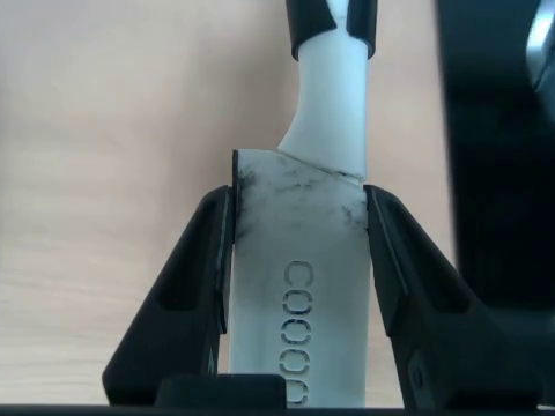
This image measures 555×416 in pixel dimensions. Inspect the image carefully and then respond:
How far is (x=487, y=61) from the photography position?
32.1cm

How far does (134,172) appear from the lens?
0.951 feet

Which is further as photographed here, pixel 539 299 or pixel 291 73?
pixel 291 73

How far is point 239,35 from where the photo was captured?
0.343 m

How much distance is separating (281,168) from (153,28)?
0.293 meters

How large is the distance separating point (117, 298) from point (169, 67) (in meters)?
0.202

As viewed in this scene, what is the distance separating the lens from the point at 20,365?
236mm

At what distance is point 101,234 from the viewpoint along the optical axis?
271mm

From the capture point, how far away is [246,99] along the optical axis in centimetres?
31.5

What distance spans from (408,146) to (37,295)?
0.953 feet

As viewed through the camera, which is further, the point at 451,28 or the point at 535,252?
the point at 451,28

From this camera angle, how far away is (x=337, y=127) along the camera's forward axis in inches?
5.16

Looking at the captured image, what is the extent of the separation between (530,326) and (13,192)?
14.90 inches

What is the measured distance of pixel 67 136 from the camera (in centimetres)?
30.3

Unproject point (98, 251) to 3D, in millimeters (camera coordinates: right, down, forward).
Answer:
(-128, 31, 265)

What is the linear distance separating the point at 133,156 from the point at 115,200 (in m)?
0.039

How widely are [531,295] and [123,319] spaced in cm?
27.0

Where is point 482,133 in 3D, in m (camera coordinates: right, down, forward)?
(0.160, -0.058, 0.294)

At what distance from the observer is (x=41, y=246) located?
0.267 metres

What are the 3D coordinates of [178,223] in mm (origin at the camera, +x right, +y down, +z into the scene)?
(-72, 11, 273)
